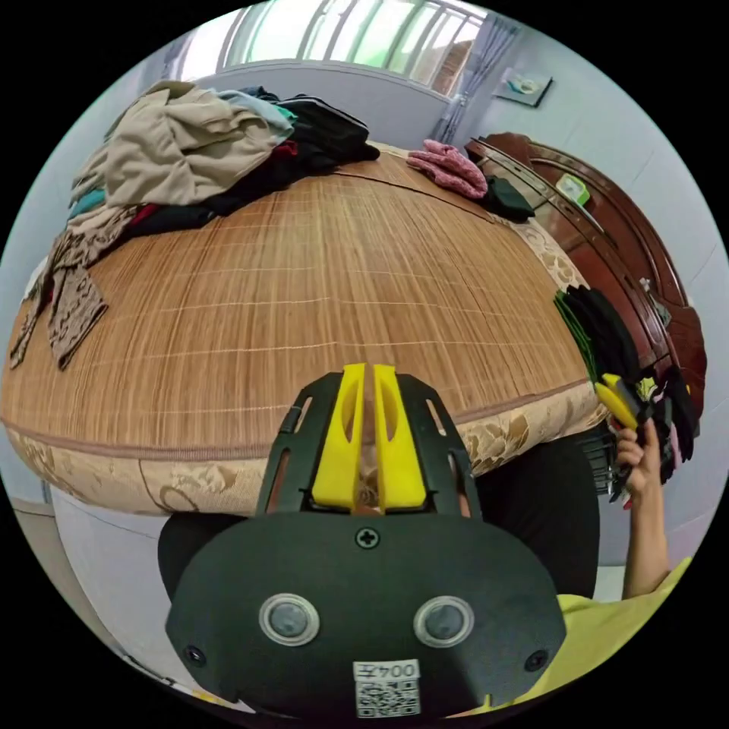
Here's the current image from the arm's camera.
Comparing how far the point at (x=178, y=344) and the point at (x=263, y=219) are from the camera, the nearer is the point at (x=178, y=344).
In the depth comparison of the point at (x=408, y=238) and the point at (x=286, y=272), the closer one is the point at (x=286, y=272).
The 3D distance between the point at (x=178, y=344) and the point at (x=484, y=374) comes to 455 millimeters.
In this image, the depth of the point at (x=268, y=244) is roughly 314 millimeters.
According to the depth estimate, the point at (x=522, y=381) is 351 millimeters from the camera.
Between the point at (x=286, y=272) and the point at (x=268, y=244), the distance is 92 millimeters.
